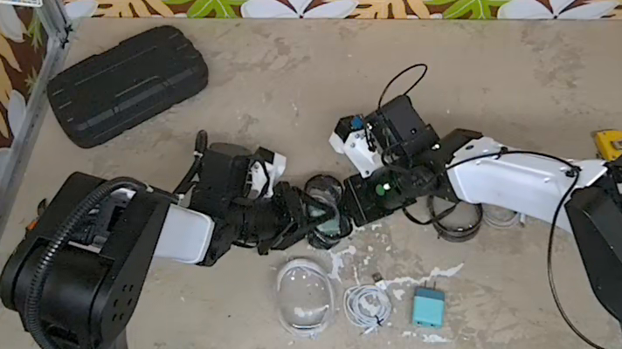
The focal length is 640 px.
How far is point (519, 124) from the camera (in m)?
1.090
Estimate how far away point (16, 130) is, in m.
1.128
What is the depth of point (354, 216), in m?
0.858
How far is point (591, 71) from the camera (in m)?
1.181
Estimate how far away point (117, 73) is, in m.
1.075
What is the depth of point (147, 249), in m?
0.544
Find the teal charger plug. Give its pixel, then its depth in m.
(429, 306), 0.873 m
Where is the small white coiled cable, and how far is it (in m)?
(369, 306), 0.891 m
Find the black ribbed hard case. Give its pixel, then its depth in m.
(161, 65), 1.098 m
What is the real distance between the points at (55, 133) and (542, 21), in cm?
91.3
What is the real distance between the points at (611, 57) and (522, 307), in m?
0.563
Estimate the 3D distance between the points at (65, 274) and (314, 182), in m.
0.493
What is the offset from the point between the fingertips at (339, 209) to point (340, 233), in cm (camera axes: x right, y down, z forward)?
0.1, 3.3, -0.9
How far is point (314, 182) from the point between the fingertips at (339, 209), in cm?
5.5
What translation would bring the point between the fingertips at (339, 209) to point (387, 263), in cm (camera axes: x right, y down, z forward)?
7.0, 7.4, -1.8
